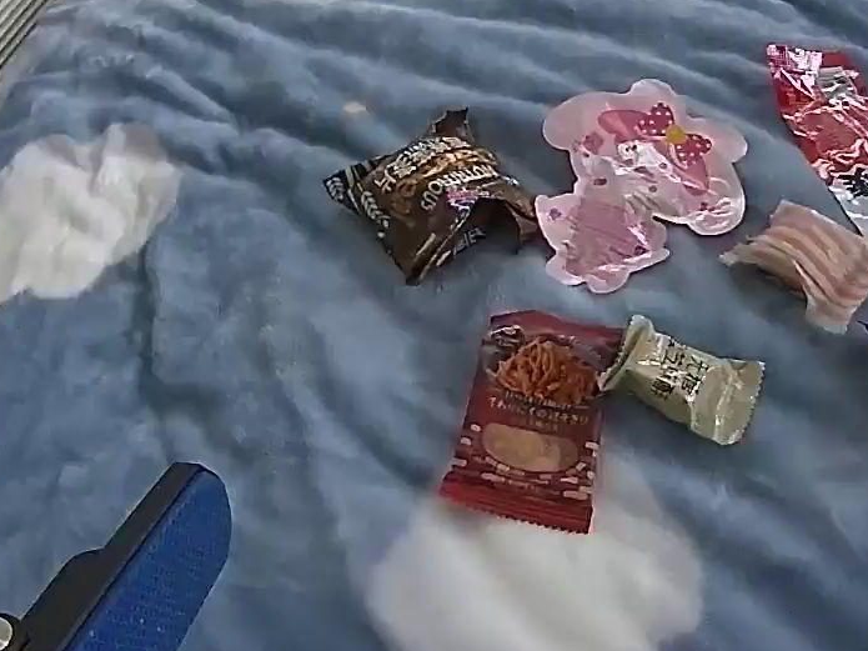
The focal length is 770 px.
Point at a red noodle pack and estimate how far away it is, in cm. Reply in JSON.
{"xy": [533, 426], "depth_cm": 28.8}
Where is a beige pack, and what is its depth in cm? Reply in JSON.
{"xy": [692, 377], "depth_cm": 29.0}
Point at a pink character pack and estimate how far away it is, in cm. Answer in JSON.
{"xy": [640, 181], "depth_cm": 36.0}
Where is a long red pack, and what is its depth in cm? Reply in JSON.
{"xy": [859, 143], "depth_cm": 37.2}
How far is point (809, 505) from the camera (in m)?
0.263
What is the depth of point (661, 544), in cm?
26.5
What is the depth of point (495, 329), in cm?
30.9
